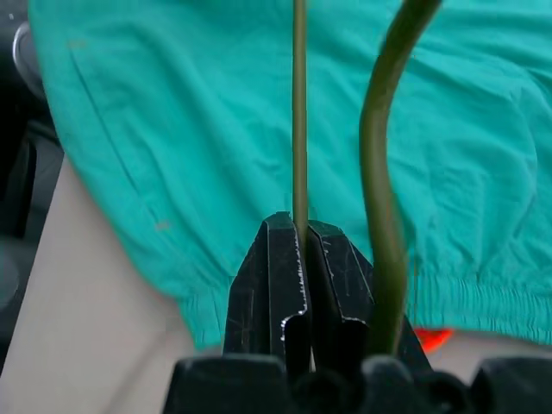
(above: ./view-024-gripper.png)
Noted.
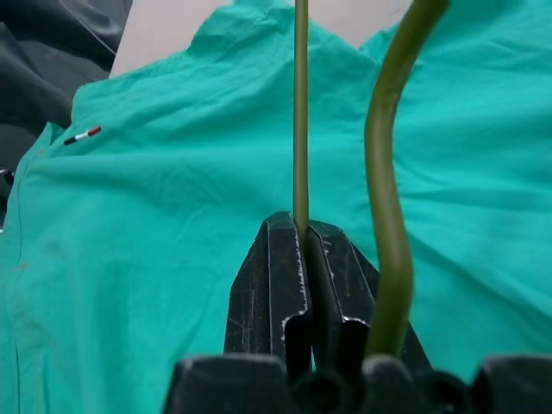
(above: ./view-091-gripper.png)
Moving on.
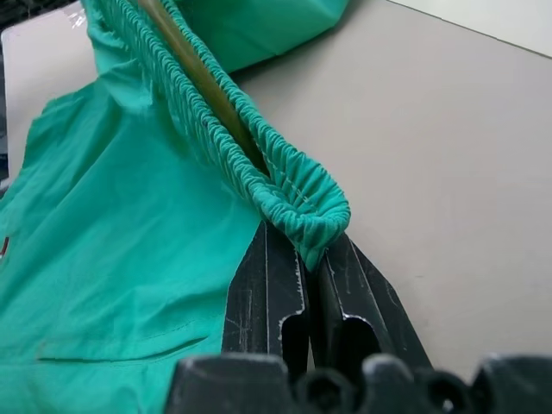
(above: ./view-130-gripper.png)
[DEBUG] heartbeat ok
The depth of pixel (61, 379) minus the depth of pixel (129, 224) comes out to -5.2 cm.
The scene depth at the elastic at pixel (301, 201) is 7.5 cm.
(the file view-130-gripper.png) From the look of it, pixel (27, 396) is 14.4 cm from the camera.
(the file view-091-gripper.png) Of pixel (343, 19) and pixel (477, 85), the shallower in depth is pixel (477, 85).
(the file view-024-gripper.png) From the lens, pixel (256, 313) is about 6.1 cm away.
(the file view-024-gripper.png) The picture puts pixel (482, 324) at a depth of 17.3 cm.
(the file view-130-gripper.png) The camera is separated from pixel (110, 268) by 17.7 cm.
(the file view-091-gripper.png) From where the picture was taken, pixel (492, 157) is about 13.2 cm away.
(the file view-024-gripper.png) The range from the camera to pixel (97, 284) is 17.9 cm.
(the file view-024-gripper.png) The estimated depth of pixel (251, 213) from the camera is 18.4 cm.
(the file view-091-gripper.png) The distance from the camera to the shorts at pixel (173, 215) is 18.3 cm.
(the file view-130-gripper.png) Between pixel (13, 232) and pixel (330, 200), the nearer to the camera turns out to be pixel (330, 200).
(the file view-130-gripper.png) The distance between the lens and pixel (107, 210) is 20.7 cm.
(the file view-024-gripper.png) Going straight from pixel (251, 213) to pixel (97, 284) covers 9.0 cm.
